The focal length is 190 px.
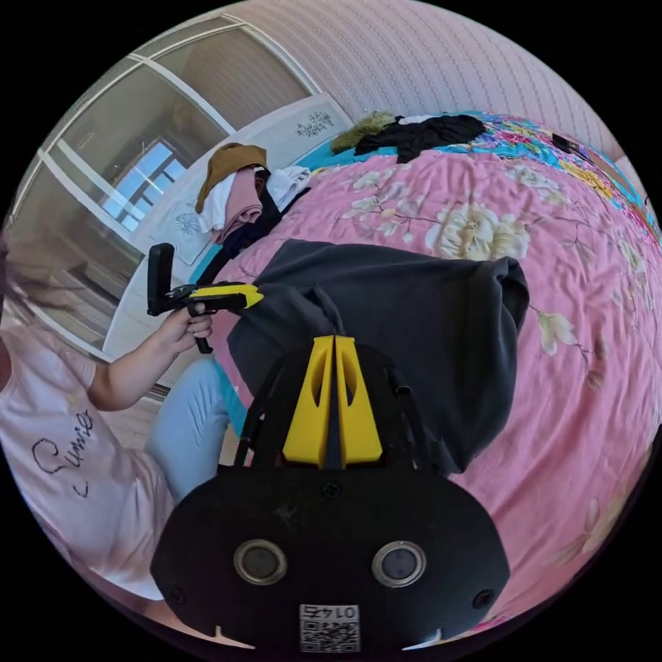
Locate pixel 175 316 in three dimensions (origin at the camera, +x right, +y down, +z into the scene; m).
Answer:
(-0.242, -0.033, 0.239)

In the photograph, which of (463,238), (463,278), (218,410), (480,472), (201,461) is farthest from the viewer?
(218,410)

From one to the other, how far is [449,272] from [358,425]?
19.8 centimetres

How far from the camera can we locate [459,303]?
0.168m

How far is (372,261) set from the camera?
0.255m

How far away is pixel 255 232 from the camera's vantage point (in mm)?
533

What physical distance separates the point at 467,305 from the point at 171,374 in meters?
1.746

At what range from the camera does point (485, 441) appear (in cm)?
11.2

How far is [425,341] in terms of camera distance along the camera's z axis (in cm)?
17.6

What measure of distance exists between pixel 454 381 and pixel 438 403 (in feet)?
0.076

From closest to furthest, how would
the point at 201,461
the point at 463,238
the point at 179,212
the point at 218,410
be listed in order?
the point at 463,238, the point at 201,461, the point at 218,410, the point at 179,212

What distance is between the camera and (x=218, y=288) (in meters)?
0.254

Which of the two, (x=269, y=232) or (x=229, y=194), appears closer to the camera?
(x=229, y=194)

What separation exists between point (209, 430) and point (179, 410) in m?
0.084

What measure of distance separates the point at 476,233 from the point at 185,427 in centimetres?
64.1

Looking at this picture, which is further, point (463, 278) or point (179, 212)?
point (179, 212)

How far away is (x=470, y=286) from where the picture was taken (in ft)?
0.526

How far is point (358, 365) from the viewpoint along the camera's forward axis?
0.093 meters

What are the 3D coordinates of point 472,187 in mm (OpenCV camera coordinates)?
(253, -271, 230)

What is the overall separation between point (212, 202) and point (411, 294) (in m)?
0.622

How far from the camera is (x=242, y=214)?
452 millimetres

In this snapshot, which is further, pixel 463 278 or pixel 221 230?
pixel 221 230

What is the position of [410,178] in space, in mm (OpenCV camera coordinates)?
(171, -348, 318)
